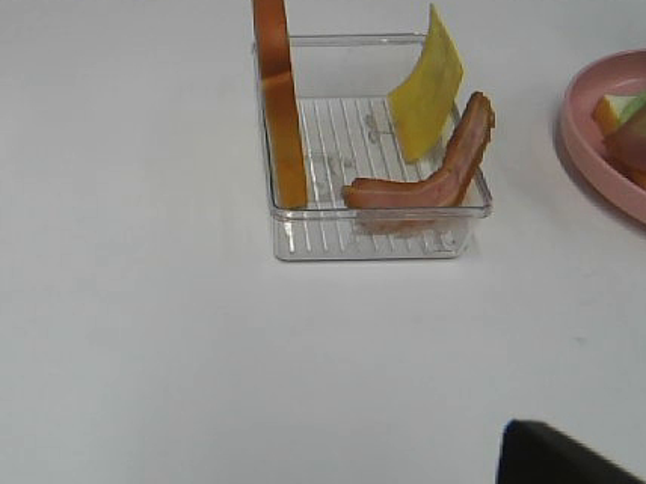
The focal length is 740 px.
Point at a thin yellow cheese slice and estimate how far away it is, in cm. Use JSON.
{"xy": [420, 103], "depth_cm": 54.8}
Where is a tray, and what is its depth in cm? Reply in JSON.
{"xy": [346, 74], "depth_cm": 58.2}
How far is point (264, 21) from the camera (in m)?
0.45
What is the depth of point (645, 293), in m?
0.47
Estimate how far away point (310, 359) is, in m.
0.43
